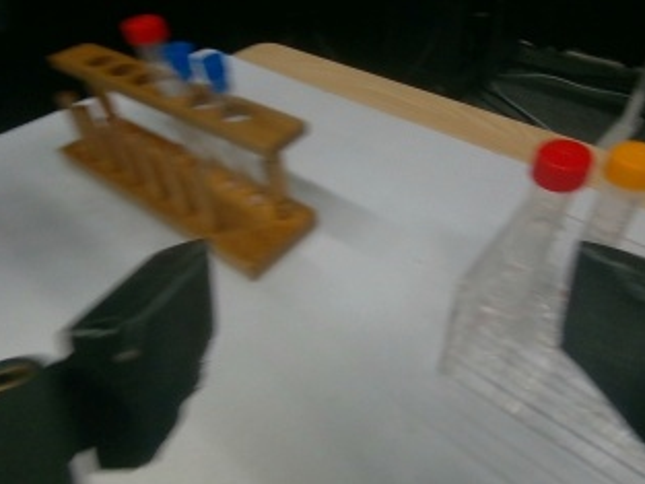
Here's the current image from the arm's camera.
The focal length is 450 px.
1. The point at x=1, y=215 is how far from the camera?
around 36.5 centimetres
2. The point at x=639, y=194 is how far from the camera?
around 17.1 centimetres
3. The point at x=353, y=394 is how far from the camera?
around 23.6 centimetres
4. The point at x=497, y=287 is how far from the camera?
around 19.2 centimetres
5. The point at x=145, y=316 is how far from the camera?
around 6.5 centimetres
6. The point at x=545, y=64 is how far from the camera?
around 183.3 centimetres
